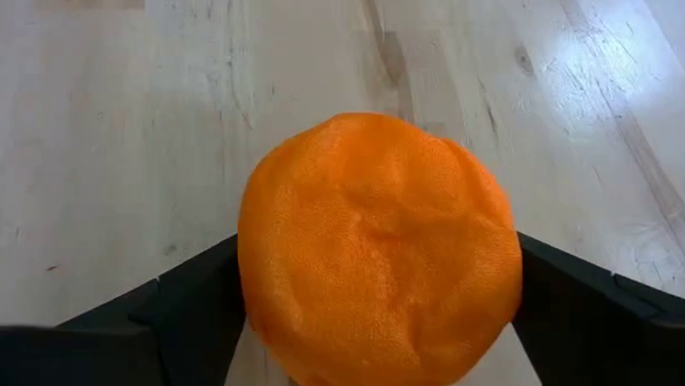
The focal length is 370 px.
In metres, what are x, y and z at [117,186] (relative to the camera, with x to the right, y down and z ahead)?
(-0.079, -0.002, 0.132)

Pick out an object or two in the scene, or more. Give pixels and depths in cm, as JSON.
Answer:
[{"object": "orange", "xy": [377, 252], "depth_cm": 8.2}]

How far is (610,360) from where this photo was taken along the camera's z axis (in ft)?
0.212

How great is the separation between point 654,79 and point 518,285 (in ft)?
0.580

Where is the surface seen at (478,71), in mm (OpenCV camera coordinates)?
(64, -57, 172)

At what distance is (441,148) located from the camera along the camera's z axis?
0.297ft

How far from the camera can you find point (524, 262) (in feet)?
0.288

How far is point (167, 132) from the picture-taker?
141mm

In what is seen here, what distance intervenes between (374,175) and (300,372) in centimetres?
4.5

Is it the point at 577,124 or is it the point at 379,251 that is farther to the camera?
the point at 577,124

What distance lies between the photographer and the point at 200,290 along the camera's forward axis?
0.238 feet

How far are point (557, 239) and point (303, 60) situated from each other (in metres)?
0.128

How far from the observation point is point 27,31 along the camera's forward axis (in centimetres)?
14.8

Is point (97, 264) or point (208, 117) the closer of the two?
point (97, 264)

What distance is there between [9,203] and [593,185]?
0.730 ft

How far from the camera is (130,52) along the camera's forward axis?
5.94 inches

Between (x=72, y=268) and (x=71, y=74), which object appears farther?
(x=71, y=74)

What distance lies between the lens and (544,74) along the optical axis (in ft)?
0.581
